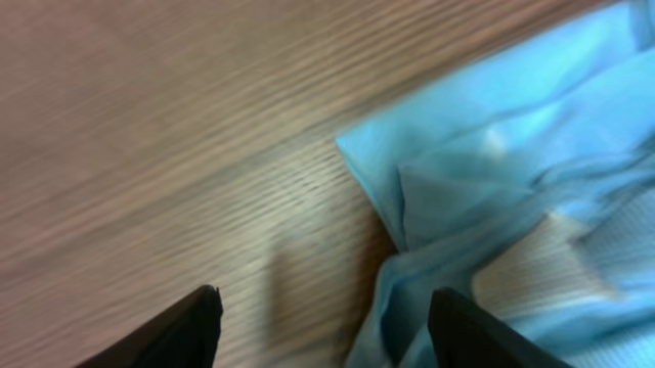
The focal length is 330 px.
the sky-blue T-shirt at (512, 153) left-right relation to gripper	right
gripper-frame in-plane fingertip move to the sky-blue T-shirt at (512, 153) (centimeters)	right: 7.9 and up: 2.4
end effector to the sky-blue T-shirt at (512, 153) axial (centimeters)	6.1
